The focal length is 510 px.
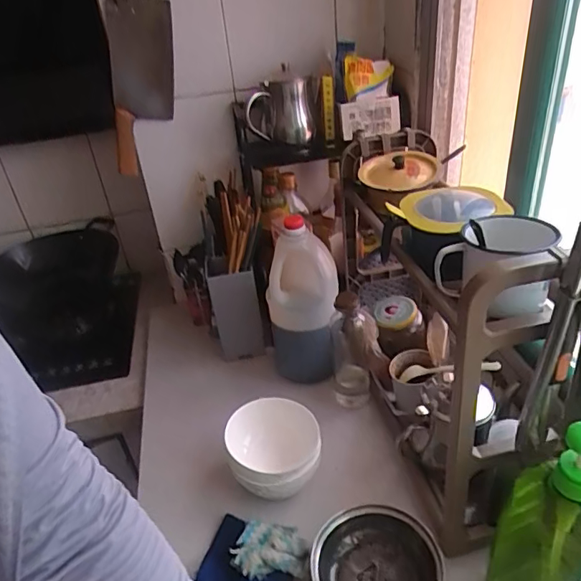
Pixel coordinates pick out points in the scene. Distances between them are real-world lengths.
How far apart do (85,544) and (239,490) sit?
0.42 metres

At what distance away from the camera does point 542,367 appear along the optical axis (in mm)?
464

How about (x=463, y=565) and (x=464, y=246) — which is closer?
(x=464, y=246)

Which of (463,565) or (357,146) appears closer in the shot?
(463,565)

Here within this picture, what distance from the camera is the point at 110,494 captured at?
0.35m

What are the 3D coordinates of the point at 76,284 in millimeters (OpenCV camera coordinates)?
(-518, -15, 1230)

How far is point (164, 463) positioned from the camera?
0.81 meters

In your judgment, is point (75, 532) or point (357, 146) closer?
point (75, 532)

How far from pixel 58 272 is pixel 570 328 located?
1.13 meters

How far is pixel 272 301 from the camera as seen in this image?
81.3cm

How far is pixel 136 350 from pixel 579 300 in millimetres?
865

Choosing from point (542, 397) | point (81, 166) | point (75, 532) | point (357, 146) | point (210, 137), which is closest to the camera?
point (75, 532)

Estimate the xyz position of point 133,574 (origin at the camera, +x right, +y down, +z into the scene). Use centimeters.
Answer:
(-10.0, 18.2, 32.5)

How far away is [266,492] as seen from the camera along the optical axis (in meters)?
0.68

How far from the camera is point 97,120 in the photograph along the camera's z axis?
3.068ft

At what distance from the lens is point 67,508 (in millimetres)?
315

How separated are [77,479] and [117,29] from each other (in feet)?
2.54

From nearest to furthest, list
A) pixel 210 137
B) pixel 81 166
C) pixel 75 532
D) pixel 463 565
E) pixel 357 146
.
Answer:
pixel 75 532, pixel 463 565, pixel 357 146, pixel 210 137, pixel 81 166

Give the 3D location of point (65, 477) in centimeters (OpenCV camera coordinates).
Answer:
(-14.0, 11.6, 31.6)

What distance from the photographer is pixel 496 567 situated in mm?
556

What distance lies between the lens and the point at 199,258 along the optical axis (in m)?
1.10

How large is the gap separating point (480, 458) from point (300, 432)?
0.26 metres

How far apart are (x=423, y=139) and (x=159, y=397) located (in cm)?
64.0
